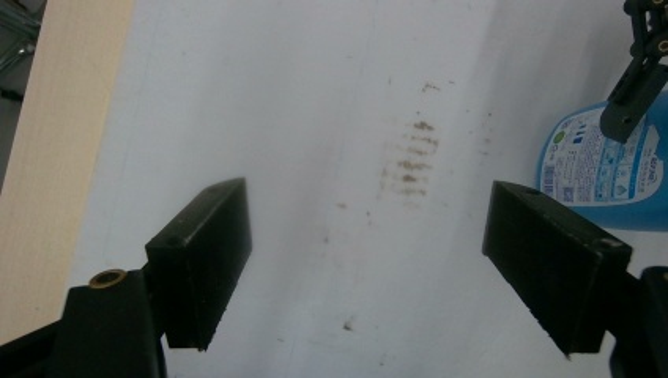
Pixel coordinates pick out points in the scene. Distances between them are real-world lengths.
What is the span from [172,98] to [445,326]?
0.30m

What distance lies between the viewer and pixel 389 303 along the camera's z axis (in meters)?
0.29

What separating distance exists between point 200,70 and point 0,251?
25.6cm

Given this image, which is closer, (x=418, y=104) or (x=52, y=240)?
(x=418, y=104)

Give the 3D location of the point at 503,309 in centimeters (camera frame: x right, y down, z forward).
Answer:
(14.1, 10.1, 28.5)

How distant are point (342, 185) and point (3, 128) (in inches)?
49.51

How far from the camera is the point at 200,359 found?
0.29m

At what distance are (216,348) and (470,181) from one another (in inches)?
10.14

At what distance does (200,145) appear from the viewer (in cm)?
29.1

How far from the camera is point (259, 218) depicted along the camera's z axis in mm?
290

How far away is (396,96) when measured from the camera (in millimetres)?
285

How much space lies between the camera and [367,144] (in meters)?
0.29

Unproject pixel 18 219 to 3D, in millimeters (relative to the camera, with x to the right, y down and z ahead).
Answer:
(-296, 28, 317)

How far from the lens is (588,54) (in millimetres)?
280

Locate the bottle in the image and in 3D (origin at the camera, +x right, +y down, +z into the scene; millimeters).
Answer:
(597,169), at (166, -13, 214)

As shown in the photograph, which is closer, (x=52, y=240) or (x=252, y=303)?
(x=252, y=303)

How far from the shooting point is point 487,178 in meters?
0.28
